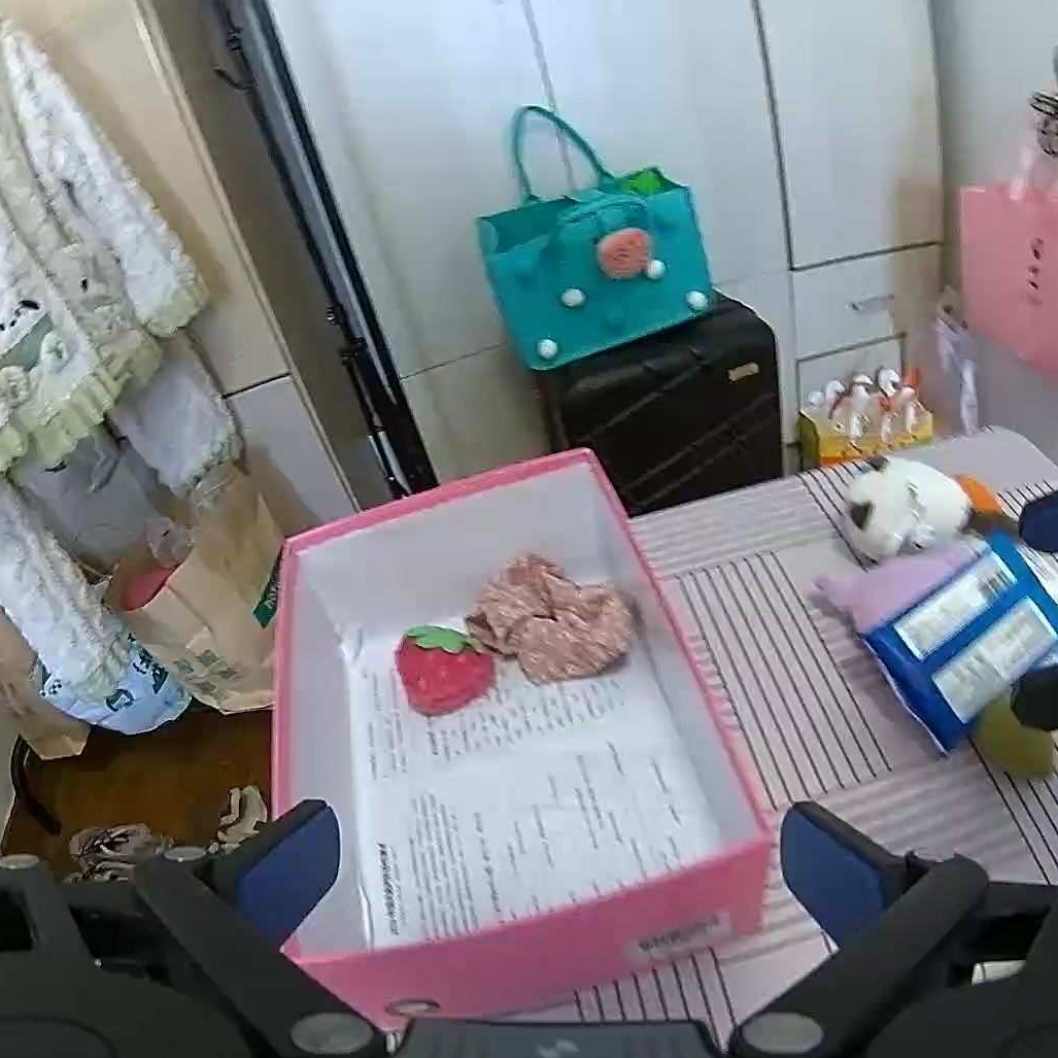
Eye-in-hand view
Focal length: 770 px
Is the red plush strawberry near (442, 663) more than 2 centimeters wide?
1) Yes
2) No
1
Camera directions only: what left/right, up/down and forward/back move takes the red plush strawberry near (442, 663) to the pink box near (384, 571)?
1) 4.4 centimeters to the right; 6.1 centimeters up; 2.9 centimeters forward
2) 4.4 centimeters to the left; 6.1 centimeters up; 2.9 centimeters forward
3) 4.4 centimeters to the left; 6.1 centimeters down; 2.9 centimeters forward
4) 4.4 centimeters to the right; 6.1 centimeters down; 2.9 centimeters forward
2
